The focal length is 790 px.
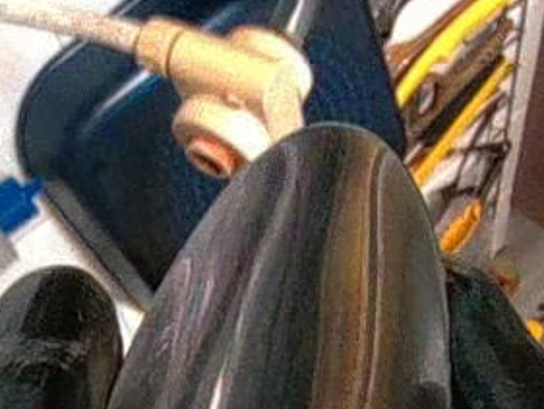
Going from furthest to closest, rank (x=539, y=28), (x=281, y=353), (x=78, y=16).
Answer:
(x=539, y=28) → (x=78, y=16) → (x=281, y=353)

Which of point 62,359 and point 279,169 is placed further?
point 279,169

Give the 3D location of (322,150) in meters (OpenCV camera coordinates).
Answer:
(0.005, -0.006, 0.090)

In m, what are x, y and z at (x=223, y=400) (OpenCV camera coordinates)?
(-0.004, 0.018, 0.070)

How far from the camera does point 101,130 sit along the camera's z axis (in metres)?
0.488

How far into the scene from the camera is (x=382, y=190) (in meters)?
0.084

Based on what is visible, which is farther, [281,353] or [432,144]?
[432,144]

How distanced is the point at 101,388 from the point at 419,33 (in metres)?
0.716

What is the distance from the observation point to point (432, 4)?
2.422 feet

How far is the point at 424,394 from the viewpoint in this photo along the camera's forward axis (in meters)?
0.069

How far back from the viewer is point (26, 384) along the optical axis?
0.218ft

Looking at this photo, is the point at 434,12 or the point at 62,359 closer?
the point at 62,359

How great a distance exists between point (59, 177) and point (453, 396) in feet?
1.522

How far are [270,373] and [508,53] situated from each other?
35.40 inches

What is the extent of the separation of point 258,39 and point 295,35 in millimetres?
22

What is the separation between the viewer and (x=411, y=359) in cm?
7.0

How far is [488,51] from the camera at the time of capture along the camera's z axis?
87.8cm

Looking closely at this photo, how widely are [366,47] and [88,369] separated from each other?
536 millimetres

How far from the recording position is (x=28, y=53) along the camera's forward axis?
19.21 inches

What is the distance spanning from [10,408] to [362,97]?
563 mm

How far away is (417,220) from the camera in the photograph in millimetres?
83

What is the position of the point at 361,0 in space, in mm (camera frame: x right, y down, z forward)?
(59, -137, 563)

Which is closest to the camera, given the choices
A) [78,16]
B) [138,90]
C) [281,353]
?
[281,353]
